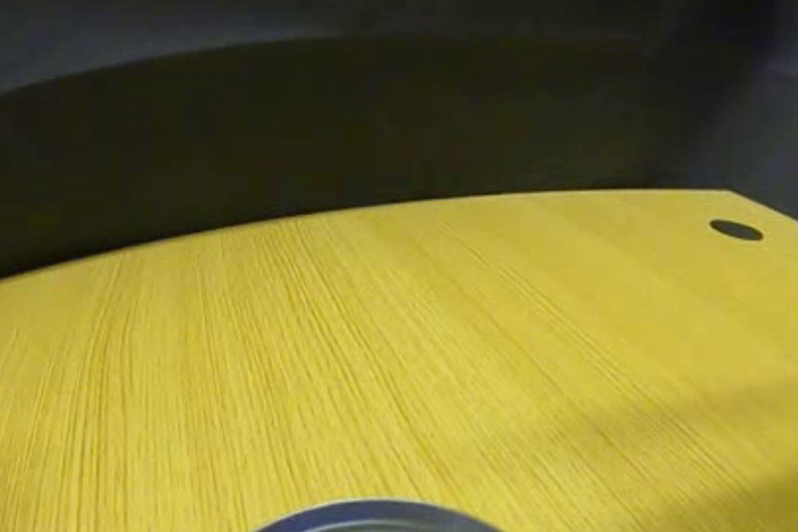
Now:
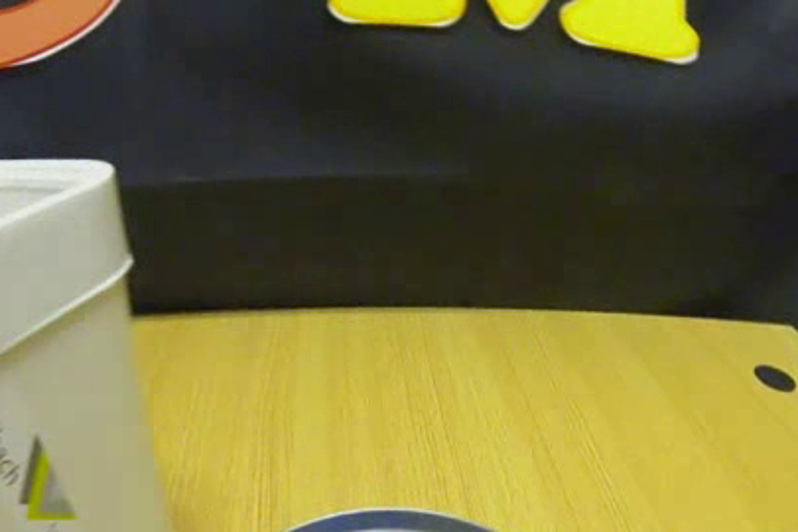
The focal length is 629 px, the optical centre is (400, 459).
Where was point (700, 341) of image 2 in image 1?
[637, 206]
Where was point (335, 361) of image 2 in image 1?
[192, 282]
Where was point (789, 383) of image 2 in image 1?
[752, 232]
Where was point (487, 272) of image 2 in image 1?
[365, 152]
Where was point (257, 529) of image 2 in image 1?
[87, 489]
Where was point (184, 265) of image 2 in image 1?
out of view
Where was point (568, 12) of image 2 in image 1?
out of view
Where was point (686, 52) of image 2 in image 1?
out of view
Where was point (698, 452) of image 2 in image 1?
[689, 310]
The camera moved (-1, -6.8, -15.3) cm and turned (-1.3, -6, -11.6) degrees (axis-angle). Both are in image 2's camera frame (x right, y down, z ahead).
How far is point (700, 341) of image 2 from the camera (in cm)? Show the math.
In image 1: (637, 206)
Lens distortion: too large to triangulate
Estimated depth ≈ 63.9 cm
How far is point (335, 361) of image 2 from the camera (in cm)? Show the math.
In image 1: (192, 282)
Lens distortion: too large to triangulate
Estimated depth ≈ 56.0 cm
